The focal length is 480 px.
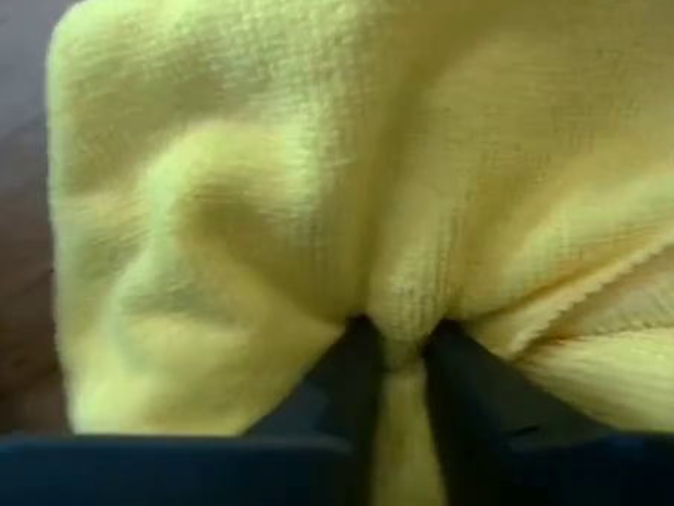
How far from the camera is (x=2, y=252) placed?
104 millimetres

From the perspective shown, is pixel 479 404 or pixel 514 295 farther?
pixel 514 295

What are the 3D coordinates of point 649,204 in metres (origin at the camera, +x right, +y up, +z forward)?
(0.056, 0.009, 0.083)

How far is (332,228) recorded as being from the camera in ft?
0.282

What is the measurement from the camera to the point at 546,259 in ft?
0.282

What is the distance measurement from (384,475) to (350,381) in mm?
29

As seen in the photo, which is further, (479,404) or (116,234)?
(116,234)

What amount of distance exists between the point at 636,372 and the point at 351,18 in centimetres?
7.9

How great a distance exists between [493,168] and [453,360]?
0.035 metres

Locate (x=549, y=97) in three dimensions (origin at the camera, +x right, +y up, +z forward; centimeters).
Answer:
(3.8, 2.8, 8.4)

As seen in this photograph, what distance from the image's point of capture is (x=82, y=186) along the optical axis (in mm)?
94

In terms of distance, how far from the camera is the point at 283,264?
3.53 inches

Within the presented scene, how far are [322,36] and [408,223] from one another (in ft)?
0.115

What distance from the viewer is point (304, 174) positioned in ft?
0.272

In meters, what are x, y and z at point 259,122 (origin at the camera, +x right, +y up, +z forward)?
(-0.014, 0.023, 0.086)

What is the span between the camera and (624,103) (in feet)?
0.275

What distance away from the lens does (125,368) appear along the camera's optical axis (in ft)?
0.316

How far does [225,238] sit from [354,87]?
3.5 centimetres

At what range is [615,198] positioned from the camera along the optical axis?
0.277ft

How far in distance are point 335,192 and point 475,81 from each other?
0.032 m
